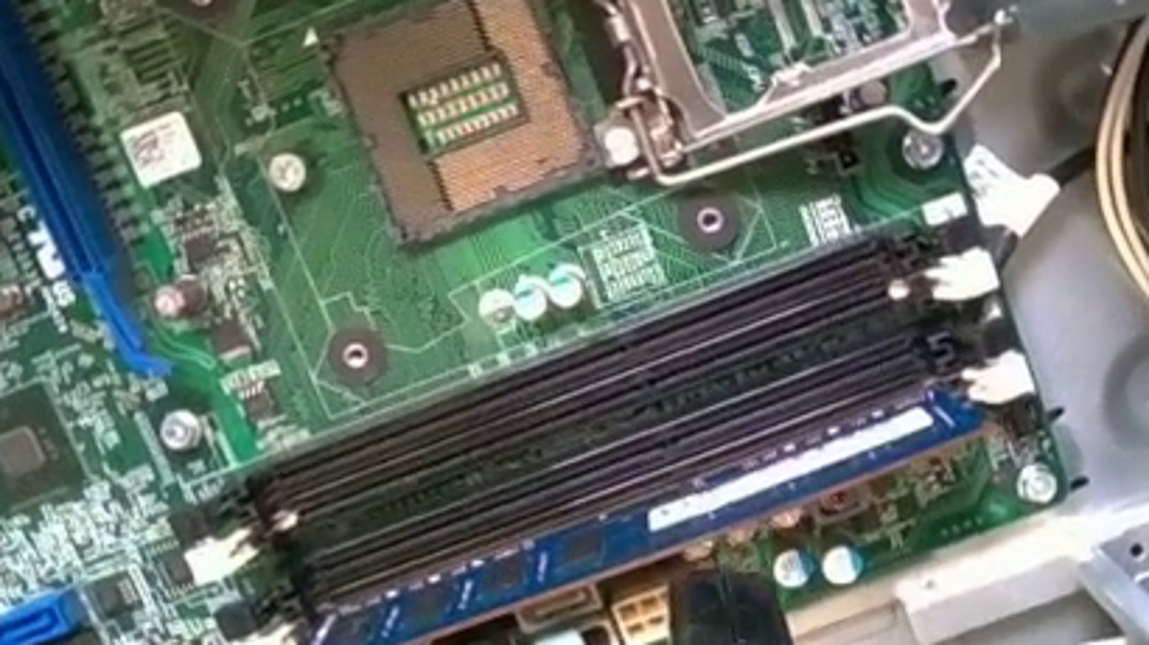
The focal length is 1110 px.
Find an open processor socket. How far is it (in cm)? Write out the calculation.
Pixel: (466, 119)
Edge pixels: (421, 7), (502, 210)
Size in the image = √((502 - 421)² + (210 - 7)²) = 219 px
Physical size ≈ 4.1 cm
Depth = focal length × physical size / size in the image = 1110 × 4.1 / 219 = 20.8 cm
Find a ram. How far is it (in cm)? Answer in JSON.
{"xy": [643, 528], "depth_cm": 20.1}
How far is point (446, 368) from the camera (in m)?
0.220
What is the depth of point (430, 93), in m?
0.211
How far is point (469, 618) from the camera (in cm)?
19.2
